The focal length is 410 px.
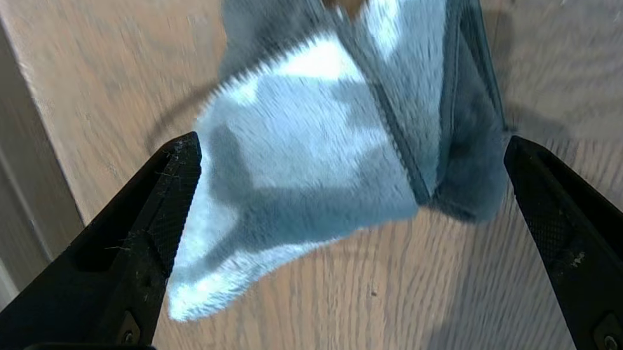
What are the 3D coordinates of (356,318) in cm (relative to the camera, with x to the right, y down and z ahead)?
(3.0, 9.6, 27.7)

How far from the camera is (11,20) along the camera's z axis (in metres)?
0.210

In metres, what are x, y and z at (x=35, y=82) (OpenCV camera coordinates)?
(-0.150, -0.051, 0.227)

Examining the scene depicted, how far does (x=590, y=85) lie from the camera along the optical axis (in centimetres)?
16.6

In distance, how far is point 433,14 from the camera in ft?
0.418

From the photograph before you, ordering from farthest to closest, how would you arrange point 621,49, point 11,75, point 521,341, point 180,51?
point 521,341 → point 11,75 → point 180,51 → point 621,49

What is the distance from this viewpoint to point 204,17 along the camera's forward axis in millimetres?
187

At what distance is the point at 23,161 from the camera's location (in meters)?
0.235

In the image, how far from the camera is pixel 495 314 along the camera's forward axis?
248mm

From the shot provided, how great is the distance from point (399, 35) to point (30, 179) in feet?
0.734

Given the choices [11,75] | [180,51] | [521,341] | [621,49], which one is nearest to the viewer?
[621,49]

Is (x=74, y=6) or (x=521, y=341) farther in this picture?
(x=521, y=341)

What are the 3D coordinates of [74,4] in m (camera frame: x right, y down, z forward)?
(-0.113, -0.081, 0.198)

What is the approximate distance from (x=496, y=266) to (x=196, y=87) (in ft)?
0.611

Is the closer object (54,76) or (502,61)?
(502,61)

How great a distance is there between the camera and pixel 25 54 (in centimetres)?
21.9

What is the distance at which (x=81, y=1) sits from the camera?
0.196m

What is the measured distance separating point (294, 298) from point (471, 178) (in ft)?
0.516

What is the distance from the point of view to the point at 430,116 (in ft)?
0.452

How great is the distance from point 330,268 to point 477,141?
0.131 metres

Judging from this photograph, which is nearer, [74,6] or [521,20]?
[521,20]

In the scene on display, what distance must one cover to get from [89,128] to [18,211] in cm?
6.1

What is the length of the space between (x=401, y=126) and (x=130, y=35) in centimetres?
14.2
